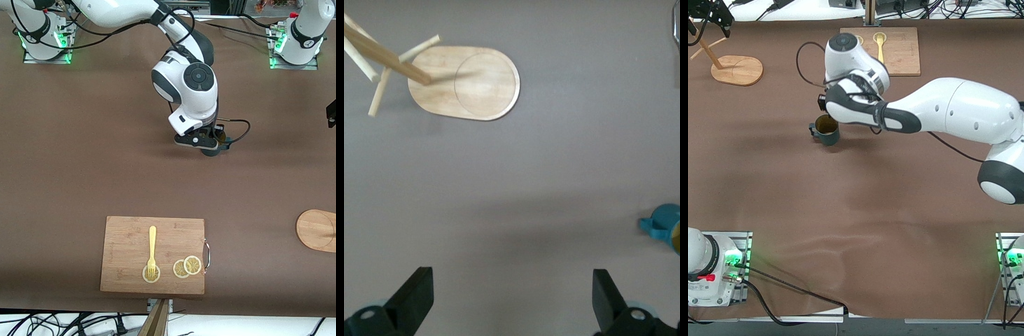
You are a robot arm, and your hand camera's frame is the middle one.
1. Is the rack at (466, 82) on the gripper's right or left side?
Easy: left.
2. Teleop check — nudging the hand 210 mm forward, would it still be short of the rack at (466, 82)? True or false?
true
